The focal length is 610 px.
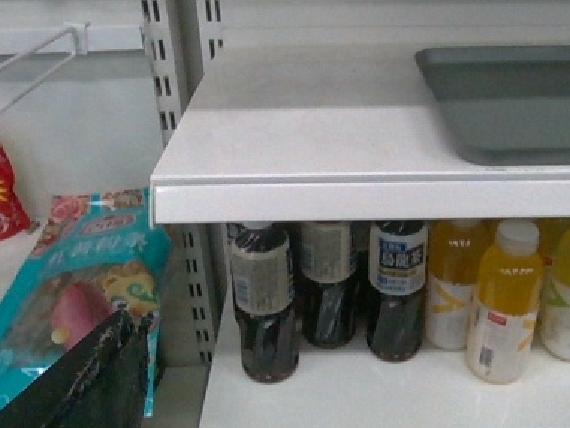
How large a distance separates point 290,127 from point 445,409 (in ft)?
1.121

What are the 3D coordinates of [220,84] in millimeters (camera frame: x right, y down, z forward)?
(-68, -139, 645)

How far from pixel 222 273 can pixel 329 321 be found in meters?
0.314

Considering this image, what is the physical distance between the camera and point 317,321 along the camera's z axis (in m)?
0.700

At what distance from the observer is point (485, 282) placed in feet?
1.994

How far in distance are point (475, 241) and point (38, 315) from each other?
0.467m

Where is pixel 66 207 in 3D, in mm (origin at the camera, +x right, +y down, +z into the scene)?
(-303, -11, 867)

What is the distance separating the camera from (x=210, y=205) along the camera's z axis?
46.5cm

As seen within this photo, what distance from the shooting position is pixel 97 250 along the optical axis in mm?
739

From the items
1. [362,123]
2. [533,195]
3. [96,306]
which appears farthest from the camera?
[96,306]

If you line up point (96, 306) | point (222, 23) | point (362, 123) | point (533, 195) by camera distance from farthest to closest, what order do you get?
point (222, 23), point (96, 306), point (362, 123), point (533, 195)

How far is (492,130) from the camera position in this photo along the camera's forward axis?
50.0cm

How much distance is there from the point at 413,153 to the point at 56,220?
561mm

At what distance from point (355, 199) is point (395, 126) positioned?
111mm

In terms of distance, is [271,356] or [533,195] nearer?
[533,195]

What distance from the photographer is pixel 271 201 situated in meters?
0.461

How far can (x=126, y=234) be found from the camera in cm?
76.6

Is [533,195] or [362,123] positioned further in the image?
[362,123]

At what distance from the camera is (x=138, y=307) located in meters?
0.665

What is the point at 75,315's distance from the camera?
0.642 m

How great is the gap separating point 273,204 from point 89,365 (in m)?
0.377

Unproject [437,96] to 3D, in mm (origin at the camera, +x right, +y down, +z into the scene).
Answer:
(146, -113, 566)

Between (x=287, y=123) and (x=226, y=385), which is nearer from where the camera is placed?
(x=287, y=123)
